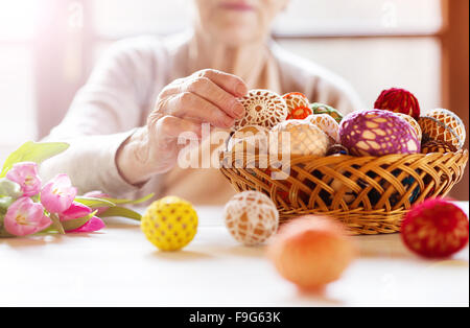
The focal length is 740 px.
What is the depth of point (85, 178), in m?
0.961
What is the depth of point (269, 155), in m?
0.667
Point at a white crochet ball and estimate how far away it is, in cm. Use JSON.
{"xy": [298, 139], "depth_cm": 65.8}
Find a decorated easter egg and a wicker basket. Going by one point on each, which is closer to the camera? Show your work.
Decorated easter egg: at (311, 252), depth: about 54.4 cm
Wicker basket: at (350, 186), depth: about 65.1 cm
Comparison: 54.4 < 65.1
Closer to the camera: decorated easter egg
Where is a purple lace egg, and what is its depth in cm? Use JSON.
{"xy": [378, 134], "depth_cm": 66.1}
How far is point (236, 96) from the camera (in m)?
0.752
